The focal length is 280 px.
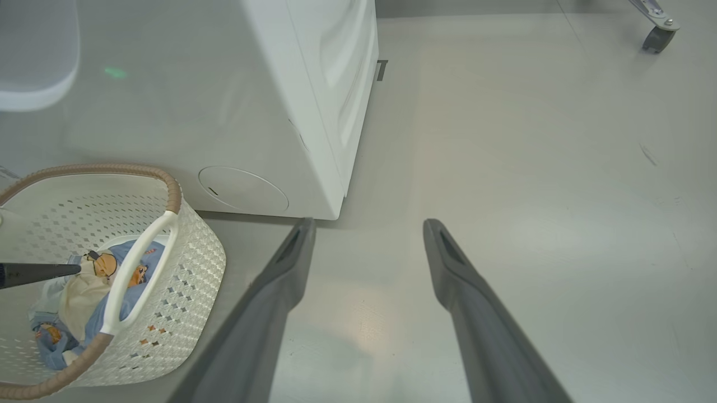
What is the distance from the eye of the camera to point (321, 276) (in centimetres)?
34.9

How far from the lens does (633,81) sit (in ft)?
1.578

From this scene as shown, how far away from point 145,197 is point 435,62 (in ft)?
1.906

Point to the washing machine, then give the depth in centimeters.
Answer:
(291, 111), 22.0 centimeters

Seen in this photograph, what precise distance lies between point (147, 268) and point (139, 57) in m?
0.272

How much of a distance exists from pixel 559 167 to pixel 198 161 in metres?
0.477

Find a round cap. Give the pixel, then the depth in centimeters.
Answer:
(243,190), 32.6 centimeters

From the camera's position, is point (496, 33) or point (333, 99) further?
point (496, 33)

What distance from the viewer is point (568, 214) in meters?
0.354

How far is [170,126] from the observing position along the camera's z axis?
0.813ft

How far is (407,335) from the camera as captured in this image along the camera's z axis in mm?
298

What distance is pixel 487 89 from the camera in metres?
0.518

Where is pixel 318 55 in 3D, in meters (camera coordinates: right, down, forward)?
(-0.036, -0.136, 0.260)

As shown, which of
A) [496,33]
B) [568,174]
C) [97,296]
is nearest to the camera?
[97,296]

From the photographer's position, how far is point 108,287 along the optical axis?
337 millimetres

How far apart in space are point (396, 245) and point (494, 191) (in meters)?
0.163

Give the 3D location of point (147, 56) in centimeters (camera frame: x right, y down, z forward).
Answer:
(-14.8, -10.0, 18.9)

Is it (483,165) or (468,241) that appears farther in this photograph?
(483,165)

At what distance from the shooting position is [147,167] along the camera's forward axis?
0.296 m
